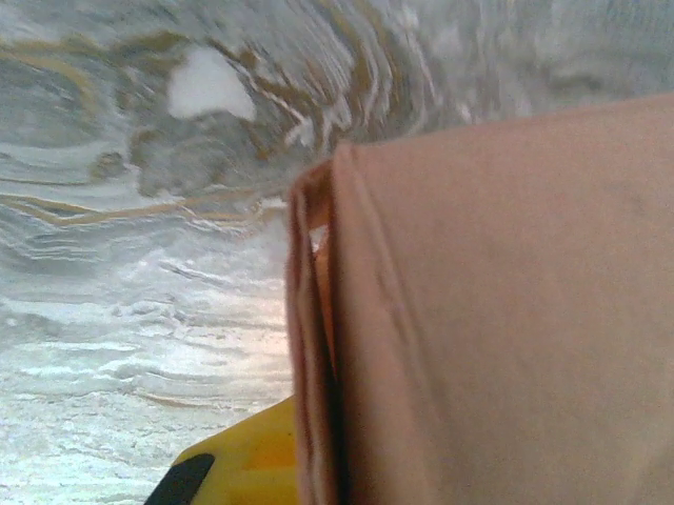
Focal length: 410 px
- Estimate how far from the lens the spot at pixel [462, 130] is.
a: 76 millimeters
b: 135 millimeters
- b
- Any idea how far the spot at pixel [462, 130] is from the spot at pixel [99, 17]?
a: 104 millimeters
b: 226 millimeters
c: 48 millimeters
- a
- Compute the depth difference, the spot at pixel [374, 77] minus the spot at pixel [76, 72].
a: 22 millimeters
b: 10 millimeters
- a
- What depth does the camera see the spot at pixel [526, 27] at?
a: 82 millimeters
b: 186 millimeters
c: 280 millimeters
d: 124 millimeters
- d
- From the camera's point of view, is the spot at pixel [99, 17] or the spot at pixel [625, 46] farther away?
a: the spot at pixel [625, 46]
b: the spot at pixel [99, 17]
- a
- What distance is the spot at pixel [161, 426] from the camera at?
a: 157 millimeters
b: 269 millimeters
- a
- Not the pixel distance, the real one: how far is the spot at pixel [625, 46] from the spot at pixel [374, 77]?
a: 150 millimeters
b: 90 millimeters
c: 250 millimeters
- b
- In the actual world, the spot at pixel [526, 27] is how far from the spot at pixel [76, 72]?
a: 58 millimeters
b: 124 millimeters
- b
